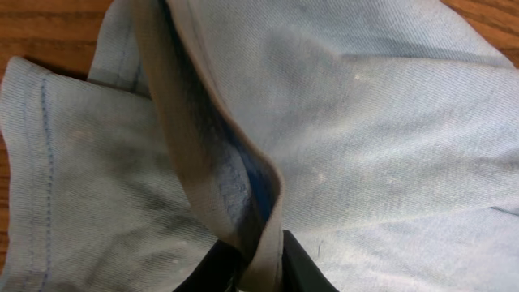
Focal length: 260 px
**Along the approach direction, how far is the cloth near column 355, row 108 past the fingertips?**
4 centimetres.

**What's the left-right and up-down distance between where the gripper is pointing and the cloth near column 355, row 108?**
Right 4 centimetres / up 4 centimetres.

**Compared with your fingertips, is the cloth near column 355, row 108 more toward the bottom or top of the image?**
Top.

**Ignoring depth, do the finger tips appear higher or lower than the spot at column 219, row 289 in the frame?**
Higher.

